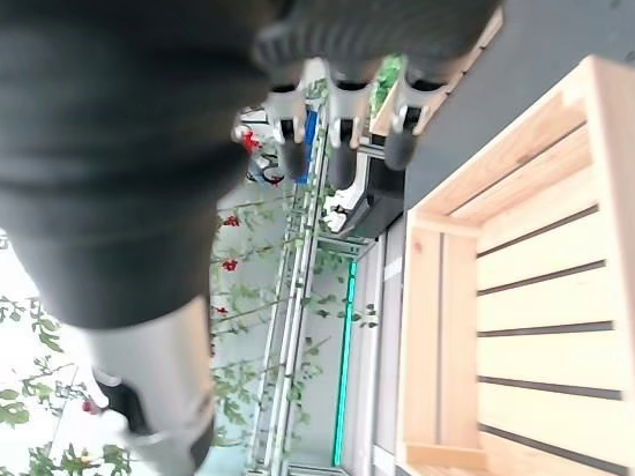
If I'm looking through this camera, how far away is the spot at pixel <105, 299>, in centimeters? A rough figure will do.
Roughly 6 cm from the viewpoint.
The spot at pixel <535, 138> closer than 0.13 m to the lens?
Nope
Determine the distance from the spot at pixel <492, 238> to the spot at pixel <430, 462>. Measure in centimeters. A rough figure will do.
They're about 26 cm apart.
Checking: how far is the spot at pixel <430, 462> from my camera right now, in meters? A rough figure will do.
Approximately 0.38 m.
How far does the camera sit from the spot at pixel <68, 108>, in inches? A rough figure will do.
Looks like 2 in.
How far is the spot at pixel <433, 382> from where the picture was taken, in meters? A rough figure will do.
Estimated at 0.42 m.
